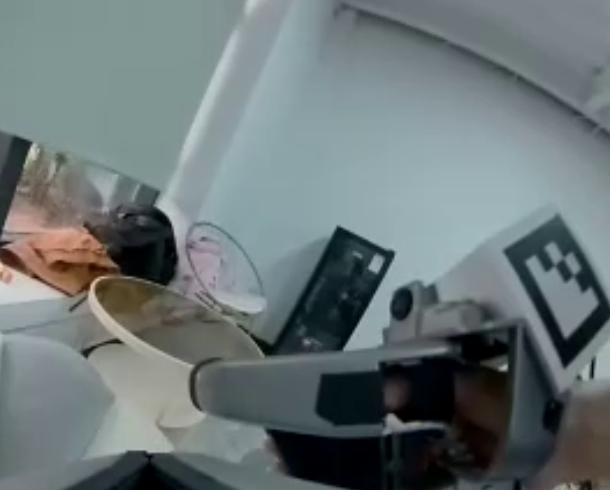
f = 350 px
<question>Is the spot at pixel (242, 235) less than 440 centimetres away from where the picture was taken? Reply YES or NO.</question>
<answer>YES</answer>
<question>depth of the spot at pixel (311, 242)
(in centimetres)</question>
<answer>272.0 centimetres</answer>
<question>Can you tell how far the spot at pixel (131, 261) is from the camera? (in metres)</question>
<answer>1.309 metres</answer>
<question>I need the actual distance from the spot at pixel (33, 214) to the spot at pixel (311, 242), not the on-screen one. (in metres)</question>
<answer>1.961 metres</answer>
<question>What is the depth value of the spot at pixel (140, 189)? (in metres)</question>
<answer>1.664 metres</answer>
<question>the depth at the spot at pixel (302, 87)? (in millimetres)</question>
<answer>2667 millimetres</answer>
